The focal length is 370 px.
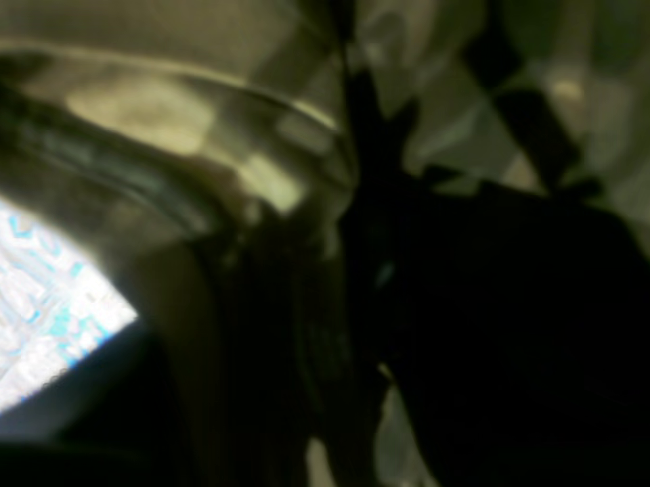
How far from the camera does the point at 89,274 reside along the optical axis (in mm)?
223

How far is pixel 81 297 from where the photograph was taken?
0.238m

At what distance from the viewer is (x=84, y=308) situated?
0.792 ft

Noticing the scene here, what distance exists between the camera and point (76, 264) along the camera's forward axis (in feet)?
0.729
